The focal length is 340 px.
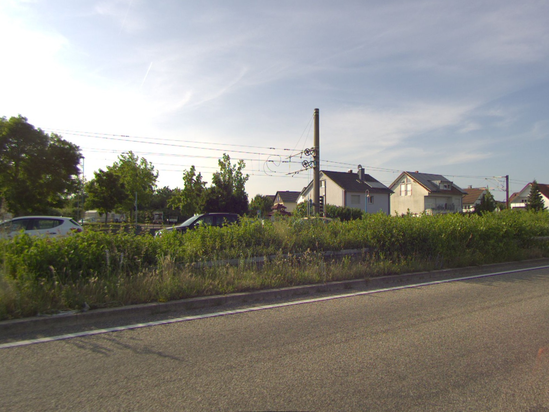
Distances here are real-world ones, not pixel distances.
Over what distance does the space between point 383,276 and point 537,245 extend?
7.47m

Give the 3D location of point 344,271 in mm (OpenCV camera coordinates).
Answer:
(1419, 1280, 6813)

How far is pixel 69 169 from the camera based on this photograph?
91.9 feet

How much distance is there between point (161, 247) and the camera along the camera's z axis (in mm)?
6418

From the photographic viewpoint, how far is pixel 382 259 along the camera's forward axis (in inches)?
296

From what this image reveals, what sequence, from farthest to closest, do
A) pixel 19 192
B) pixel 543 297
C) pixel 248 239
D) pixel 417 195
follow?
pixel 417 195
pixel 19 192
pixel 248 239
pixel 543 297

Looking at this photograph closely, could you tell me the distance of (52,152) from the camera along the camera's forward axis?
2710 centimetres

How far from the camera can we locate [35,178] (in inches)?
1029

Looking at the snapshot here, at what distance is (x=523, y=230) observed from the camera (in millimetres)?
10630

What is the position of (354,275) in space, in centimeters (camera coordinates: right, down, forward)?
(162, 134, 679)

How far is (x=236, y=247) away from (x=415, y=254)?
4.49m

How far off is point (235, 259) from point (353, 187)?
4887 cm

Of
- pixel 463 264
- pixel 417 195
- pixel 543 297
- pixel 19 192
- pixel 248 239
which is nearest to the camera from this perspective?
pixel 543 297

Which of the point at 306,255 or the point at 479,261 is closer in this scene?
the point at 306,255

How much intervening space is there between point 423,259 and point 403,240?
0.63m

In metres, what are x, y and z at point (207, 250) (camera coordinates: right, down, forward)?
(-1.36, 0.86, 6.84)

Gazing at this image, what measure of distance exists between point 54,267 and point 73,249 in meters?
0.40

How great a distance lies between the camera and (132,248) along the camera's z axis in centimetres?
607

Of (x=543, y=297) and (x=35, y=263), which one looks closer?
(x=35, y=263)

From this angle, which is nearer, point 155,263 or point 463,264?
point 155,263

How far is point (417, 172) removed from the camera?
222ft

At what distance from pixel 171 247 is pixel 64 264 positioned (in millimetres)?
1817

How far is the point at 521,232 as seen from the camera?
11.2 metres
